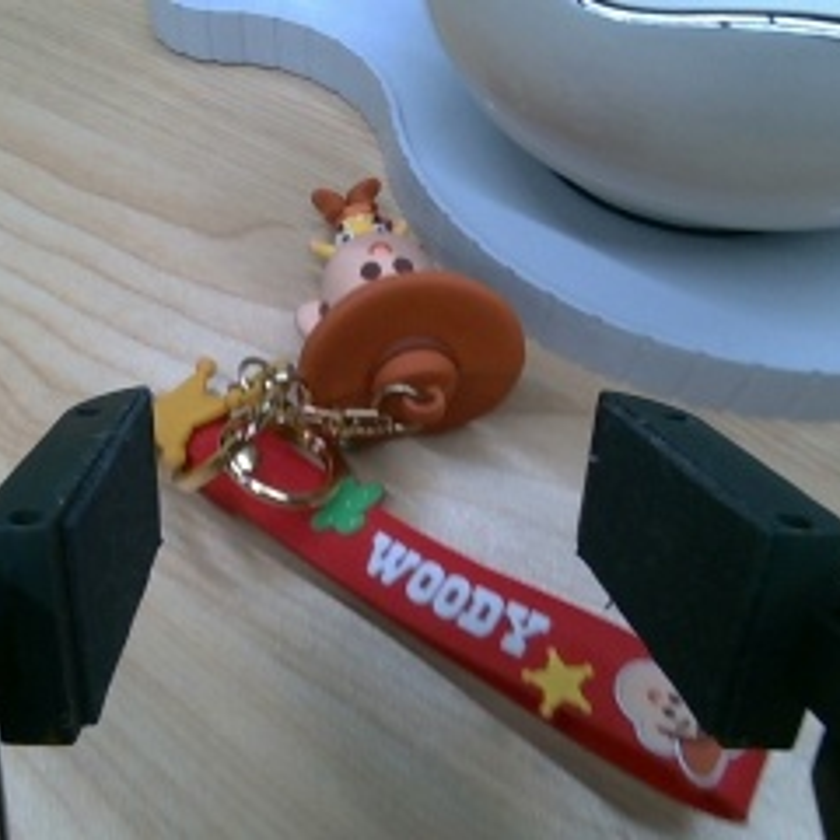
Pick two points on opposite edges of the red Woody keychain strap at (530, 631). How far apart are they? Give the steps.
Real size ≈ 11.4 cm
Edges: (170, 396), (759, 781)
Size in pixels = √((759 - 170)² + (781 - 396)²) = 704 px
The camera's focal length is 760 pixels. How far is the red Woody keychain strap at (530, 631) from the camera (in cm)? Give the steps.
Depth = focal length × real size / size in pixels = 760 × 11.4 / 704 = 12.3 cm
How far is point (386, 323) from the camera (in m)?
0.13
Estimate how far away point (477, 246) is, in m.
0.16
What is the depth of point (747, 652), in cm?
7.1
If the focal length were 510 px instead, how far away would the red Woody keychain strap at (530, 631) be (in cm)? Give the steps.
Depth = focal length × real size / size in pixels = 510 × 11.4 / 704 = 8.3 cm
